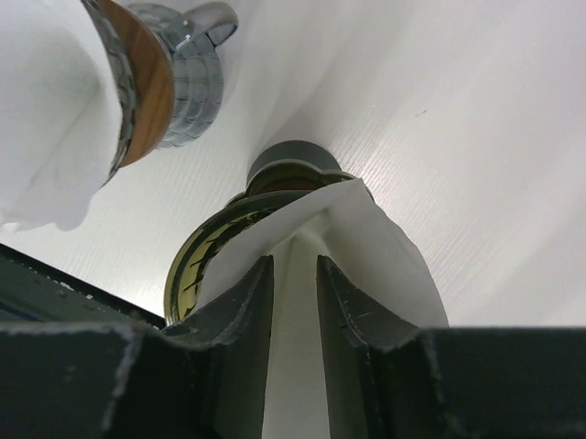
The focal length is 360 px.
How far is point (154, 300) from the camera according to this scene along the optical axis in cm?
38.0

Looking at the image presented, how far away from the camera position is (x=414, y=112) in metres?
0.31

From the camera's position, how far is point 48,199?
6.34 inches

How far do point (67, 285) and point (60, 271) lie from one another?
17 millimetres

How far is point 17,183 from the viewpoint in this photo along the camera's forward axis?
165mm

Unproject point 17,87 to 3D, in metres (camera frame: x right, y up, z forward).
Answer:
(-0.139, 0.067, 0.177)

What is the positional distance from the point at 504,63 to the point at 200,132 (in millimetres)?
264

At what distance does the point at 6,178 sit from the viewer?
0.528 feet

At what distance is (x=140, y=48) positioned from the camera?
0.655ft

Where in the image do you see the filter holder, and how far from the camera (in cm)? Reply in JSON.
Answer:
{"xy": [169, 77], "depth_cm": 21.0}

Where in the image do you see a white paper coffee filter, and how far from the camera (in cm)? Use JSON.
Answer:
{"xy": [389, 265], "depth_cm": 13.8}

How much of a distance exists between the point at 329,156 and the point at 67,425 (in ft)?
0.99

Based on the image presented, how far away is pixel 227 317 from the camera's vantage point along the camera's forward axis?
8.4cm

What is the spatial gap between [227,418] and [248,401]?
0.044 ft

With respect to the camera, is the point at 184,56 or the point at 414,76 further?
the point at 414,76

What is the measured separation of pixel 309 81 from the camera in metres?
0.30

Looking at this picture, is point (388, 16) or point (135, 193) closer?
point (388, 16)

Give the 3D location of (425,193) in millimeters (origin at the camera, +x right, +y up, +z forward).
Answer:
(122, 27, 340)

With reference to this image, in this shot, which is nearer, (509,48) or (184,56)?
(184,56)

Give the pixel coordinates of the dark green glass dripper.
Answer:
(197,251)
